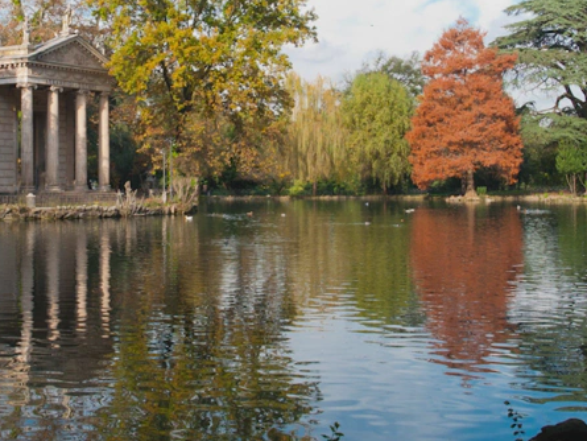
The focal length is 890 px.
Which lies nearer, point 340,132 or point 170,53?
point 170,53

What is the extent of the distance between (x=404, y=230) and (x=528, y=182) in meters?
43.8

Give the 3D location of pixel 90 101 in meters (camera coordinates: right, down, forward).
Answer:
(-13.16, -7.72, 56.36)

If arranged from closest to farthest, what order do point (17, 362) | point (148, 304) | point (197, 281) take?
point (17, 362) < point (148, 304) < point (197, 281)

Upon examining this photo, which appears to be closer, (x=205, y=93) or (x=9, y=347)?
(x=9, y=347)

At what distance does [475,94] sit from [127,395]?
5530 cm

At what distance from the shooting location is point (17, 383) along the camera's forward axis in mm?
10305

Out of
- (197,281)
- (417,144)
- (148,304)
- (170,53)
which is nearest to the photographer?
(148,304)

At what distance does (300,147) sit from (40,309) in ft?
180

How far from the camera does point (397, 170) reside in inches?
2769

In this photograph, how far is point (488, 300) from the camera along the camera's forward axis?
16.7 metres

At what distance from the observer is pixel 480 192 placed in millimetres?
71969

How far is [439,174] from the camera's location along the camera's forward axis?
6423cm

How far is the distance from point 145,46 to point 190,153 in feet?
22.6

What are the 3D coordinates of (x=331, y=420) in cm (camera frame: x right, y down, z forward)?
(36, 197, 914)

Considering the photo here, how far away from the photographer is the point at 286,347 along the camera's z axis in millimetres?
12400

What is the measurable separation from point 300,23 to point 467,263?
94.0ft

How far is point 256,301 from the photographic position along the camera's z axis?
53.7 feet

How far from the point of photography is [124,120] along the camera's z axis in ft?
189

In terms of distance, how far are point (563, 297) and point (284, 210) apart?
37452 millimetres

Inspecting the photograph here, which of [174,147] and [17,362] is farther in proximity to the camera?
[174,147]

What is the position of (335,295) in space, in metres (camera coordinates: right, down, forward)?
(0.78, 1.41, 17.41)

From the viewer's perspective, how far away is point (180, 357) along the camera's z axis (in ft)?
38.4
